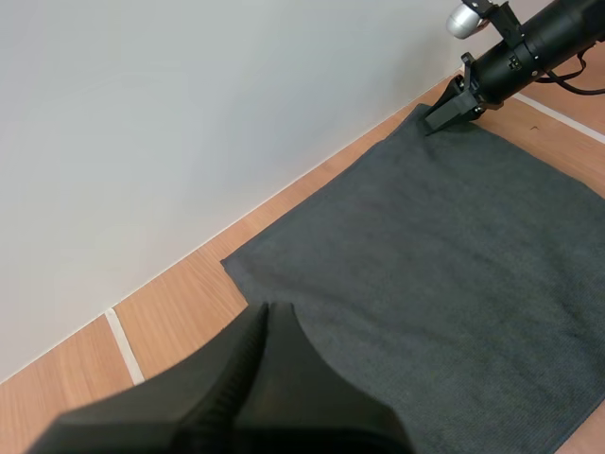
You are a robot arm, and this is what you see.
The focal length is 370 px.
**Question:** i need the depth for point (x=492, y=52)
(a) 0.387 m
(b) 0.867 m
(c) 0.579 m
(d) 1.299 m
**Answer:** (a) 0.387 m

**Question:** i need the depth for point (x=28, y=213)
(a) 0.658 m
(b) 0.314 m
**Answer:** (b) 0.314 m

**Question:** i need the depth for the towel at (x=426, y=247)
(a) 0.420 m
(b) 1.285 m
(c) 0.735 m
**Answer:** (a) 0.420 m

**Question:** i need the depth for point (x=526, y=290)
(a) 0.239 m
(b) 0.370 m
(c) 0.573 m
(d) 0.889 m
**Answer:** (b) 0.370 m

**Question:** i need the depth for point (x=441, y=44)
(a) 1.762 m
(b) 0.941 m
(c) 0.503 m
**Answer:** (c) 0.503 m

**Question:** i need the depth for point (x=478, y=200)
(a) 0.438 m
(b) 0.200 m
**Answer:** (a) 0.438 m

